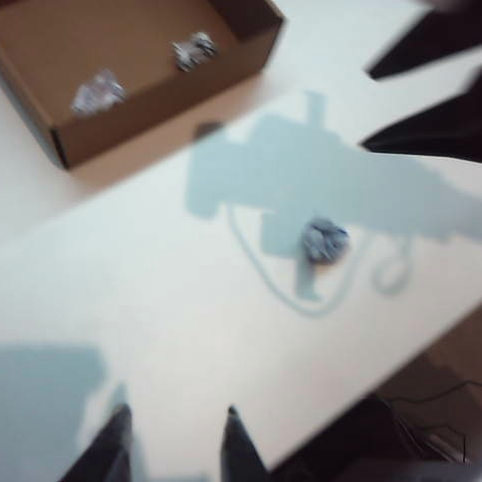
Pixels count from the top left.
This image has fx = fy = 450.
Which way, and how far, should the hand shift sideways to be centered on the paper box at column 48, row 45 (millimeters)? left: 145
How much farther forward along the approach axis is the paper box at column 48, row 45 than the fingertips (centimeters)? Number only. 36.1
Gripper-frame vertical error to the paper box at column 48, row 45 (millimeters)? up: 36
